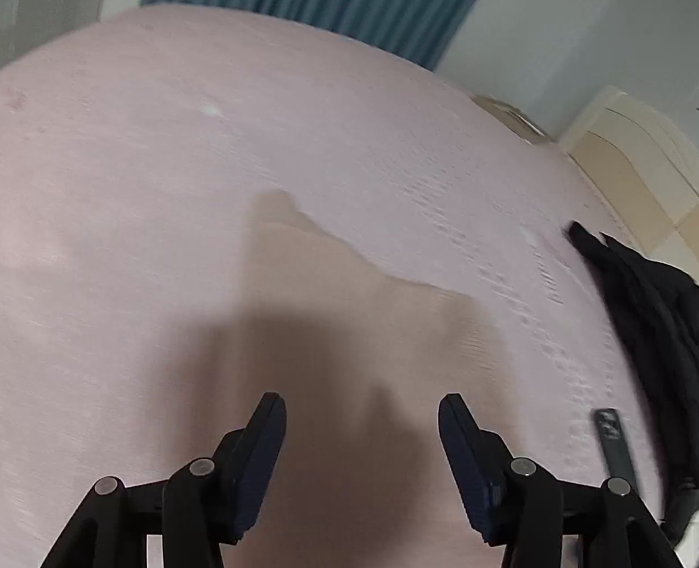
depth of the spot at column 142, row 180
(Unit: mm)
From where the picture was taken, the spot at column 142, row 180 is about 296 mm away.
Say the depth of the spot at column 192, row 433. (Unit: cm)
The spot at column 192, row 433 appears at a camera distance of 17.8 cm.
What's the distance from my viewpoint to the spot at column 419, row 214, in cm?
From the viewpoint of this photo, the spot at column 419, row 214 is 44.5 cm away.
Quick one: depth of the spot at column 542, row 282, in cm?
In camera coordinates, the spot at column 542, row 282 has a depth of 48.1 cm.
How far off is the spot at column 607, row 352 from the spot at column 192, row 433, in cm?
Between the spot at column 192, row 433 and the spot at column 607, row 352, the distance is 60.2 cm.
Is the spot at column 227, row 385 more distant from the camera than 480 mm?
no
